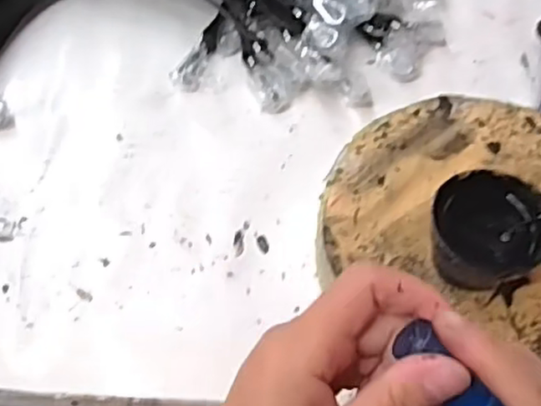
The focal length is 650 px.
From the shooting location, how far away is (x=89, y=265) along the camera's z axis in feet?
1.44

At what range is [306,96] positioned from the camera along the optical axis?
1.671 ft

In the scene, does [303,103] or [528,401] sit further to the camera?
[303,103]

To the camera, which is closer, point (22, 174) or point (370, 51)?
point (22, 174)

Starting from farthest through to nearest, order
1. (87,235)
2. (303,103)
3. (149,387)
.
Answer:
(303,103) → (87,235) → (149,387)

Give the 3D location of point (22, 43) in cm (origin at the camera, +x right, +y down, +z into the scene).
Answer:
(-20.6, -13.1, 52.9)

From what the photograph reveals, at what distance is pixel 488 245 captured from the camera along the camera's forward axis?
1.160ft

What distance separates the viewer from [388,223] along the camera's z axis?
0.40 meters

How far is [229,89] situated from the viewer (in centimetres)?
51.1

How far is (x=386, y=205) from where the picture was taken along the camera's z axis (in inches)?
16.06

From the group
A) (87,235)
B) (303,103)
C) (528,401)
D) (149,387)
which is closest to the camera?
(528,401)

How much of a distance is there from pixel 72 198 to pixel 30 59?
13.9 centimetres

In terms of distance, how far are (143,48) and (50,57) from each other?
0.08 m

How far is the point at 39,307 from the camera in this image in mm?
424

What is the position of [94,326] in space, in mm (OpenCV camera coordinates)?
(-116, 81, 421)

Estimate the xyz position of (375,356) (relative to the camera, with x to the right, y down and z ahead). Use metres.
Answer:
(0.040, 0.059, 0.252)

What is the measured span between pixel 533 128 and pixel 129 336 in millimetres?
299

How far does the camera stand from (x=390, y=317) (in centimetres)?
24.8

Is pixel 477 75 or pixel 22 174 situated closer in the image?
pixel 22 174

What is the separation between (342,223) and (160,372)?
149 millimetres

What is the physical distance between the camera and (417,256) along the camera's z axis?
1.282ft

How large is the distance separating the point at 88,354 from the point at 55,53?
257 millimetres

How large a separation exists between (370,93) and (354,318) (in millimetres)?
305
